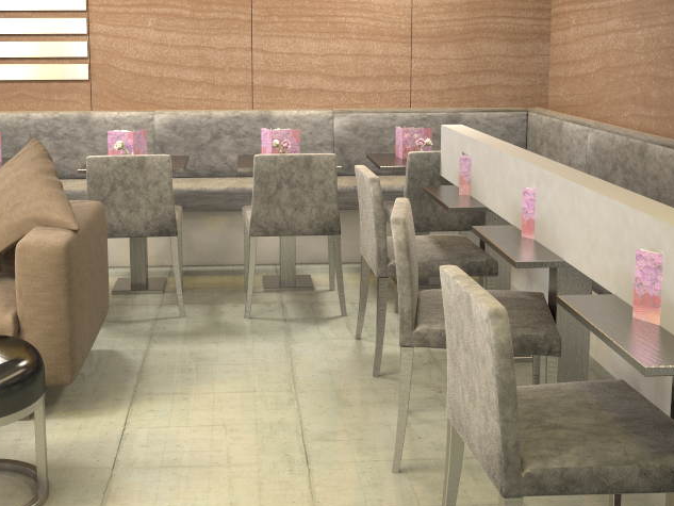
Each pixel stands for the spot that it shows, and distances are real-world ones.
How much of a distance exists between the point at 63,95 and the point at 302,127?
145 cm

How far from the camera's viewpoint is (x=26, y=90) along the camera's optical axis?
5.47 meters

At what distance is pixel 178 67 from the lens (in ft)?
18.1

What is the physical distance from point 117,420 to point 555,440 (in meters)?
1.71

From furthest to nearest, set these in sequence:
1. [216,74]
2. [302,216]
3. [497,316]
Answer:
[216,74], [302,216], [497,316]

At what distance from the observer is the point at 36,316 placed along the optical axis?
309cm

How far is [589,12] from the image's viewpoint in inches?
200

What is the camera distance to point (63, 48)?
17.8 ft

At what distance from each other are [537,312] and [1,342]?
61.6 inches

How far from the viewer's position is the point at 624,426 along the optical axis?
2062 mm

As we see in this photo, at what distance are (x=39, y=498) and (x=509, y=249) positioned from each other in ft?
4.96

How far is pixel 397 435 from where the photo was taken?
2857mm

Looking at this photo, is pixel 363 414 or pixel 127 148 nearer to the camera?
pixel 363 414

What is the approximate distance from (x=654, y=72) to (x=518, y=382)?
5.53ft

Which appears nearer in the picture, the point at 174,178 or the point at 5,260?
the point at 5,260

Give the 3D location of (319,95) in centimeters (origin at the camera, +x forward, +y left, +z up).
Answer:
(565, 10, 96)

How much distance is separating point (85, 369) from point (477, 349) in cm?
215

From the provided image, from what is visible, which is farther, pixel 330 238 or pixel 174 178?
pixel 174 178

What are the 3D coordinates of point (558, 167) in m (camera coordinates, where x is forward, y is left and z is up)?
(2.89, -0.67, 0.26)

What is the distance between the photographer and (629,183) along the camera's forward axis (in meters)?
4.22

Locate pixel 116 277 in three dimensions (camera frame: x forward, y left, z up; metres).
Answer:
(5.06, 1.19, -0.13)

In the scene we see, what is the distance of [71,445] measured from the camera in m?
3.02

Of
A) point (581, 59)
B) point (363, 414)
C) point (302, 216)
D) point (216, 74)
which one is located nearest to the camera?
point (363, 414)
